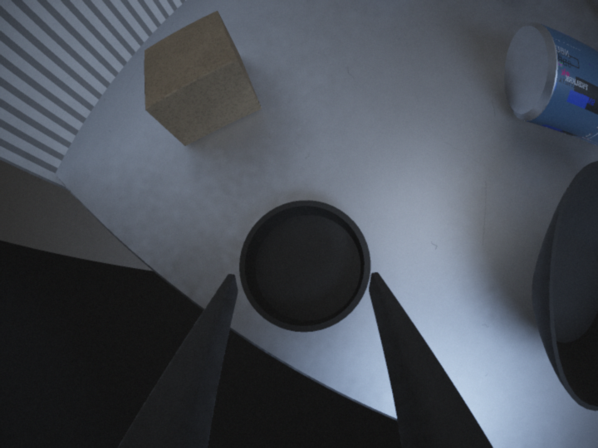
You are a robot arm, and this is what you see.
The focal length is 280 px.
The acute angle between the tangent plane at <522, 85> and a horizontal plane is 90 degrees.
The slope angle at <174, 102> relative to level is 90 degrees.
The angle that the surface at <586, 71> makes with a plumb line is 62 degrees.
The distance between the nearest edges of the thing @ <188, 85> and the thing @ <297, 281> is 8 cm.
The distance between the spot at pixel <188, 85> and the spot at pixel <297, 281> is 14 cm.
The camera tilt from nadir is 17 degrees.
